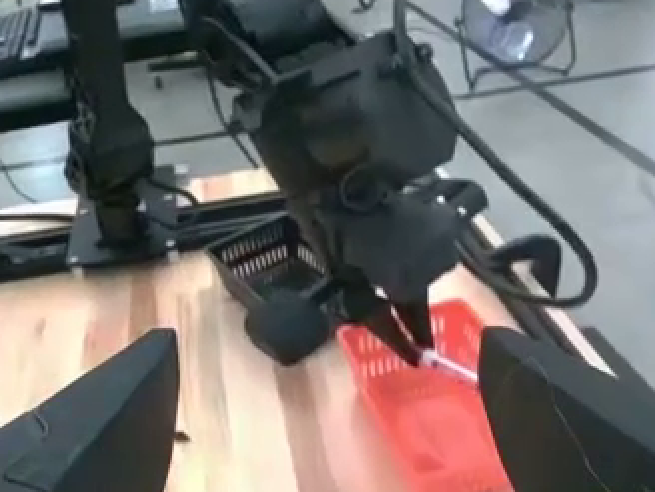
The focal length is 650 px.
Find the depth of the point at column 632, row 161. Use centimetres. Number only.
267.8
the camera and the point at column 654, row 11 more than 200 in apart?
No.
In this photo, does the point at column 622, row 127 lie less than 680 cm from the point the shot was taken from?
Yes.
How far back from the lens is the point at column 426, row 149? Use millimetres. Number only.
355
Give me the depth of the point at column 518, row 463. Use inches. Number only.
3.8
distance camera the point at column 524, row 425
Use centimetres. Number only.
9.4
